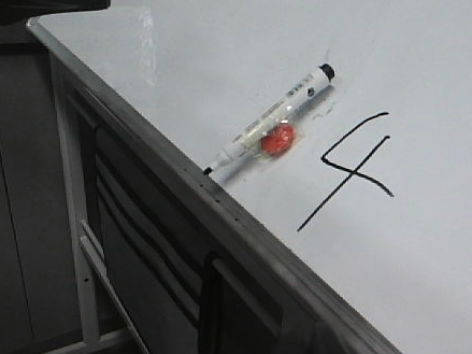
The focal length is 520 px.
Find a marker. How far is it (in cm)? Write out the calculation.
Position in the image: (318, 79)
Endpoints: (204, 173), (331, 69)
Size in the image = √((331 - 204)² + (173 - 69)²) = 164 px
Actual size ≈ 13.0 cm
Depth = focal length × actual size / size in the image = 520 × 13.0 / 164 = 41.2 cm
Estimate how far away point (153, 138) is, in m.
0.520
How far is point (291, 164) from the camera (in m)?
0.408
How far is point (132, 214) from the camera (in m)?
0.712
